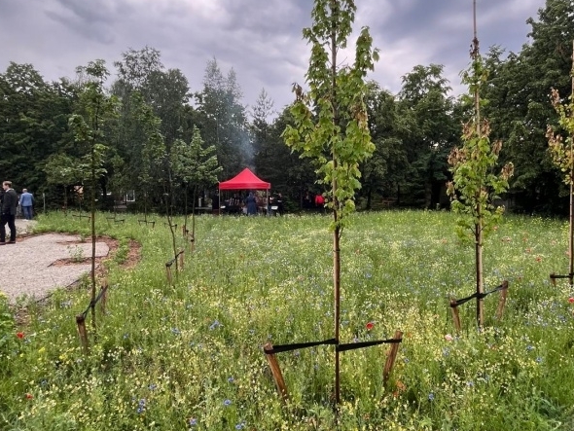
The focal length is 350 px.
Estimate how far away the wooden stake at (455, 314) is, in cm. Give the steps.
Endpoints: (453, 298), (457, 333)
True size: about 38.5 cm
Size in pixels = sqrt((457 - 453)^2 + (333 - 298)^2) = 35 px
Distance = focal length * true size / size in pixels = 350 * 38.5 / 35 = 385.0 cm
